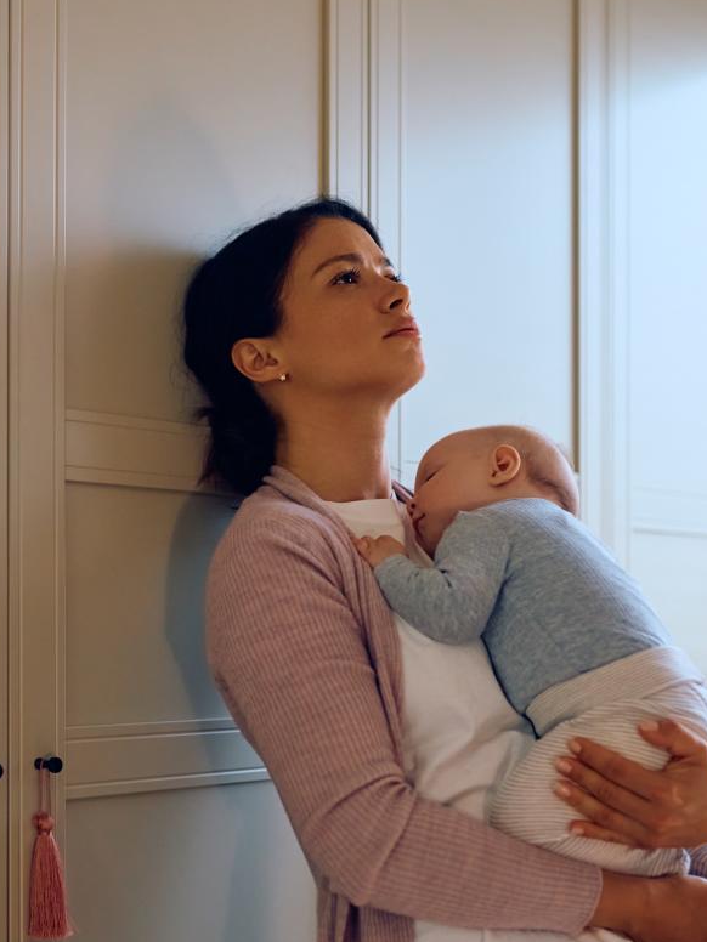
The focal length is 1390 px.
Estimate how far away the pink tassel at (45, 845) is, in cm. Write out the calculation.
Edges: (48, 756), (48, 941)
Actual size: about 18.9 cm
Apparent size = 941 - 756 = 185 px
Depth = focal length * actual size / apparent size = 1390 * 18.9 / 185 = 142.0 cm
